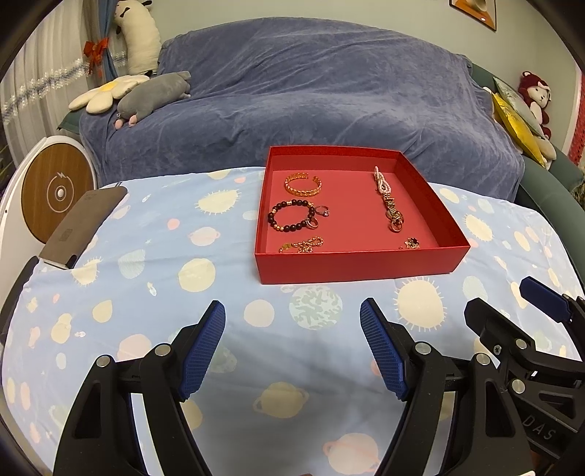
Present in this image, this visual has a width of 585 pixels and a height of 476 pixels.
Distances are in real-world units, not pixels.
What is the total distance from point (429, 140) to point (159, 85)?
1.238m

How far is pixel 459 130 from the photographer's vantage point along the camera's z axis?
0.697 meters

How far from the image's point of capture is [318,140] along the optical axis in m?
0.726

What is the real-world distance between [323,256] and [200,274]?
0.459 feet

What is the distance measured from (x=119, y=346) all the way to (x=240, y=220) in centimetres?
22.5

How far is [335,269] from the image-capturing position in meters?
0.218

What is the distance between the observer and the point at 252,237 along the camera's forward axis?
27.9cm

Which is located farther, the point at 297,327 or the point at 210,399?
the point at 297,327

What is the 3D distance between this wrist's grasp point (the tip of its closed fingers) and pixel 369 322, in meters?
0.049

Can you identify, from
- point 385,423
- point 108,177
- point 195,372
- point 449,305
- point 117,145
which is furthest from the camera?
point 108,177

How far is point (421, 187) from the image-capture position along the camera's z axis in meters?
0.305

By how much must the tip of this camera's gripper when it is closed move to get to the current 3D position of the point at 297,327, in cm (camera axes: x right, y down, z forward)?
(0.3, 4.2, 7.3)

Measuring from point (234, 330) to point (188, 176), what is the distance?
31.2 cm

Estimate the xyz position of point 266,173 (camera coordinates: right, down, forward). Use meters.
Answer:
(-0.038, -0.102, 0.306)

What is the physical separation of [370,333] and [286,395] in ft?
0.379

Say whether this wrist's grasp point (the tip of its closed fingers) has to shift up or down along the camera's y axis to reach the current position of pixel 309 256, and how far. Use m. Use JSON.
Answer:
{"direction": "up", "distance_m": 0.026}

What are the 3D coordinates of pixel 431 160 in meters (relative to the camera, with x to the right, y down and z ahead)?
(0.531, -0.333, 0.716)

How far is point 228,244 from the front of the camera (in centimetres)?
27.2

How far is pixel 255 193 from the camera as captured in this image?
0.345 m

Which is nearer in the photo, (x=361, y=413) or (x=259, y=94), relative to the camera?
(x=361, y=413)

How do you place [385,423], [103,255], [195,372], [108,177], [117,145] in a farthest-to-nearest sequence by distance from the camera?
1. [108,177]
2. [117,145]
3. [103,255]
4. [385,423]
5. [195,372]

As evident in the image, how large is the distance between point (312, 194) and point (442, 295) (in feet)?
0.761

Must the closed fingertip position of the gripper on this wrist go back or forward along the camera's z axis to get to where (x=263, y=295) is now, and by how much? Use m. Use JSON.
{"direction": "forward", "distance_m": 0.095}

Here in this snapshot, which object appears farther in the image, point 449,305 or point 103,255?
point 103,255

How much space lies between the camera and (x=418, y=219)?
0.304 meters

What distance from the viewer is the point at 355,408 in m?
0.150

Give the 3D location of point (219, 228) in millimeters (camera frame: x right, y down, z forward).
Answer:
(-99, -23, 289)
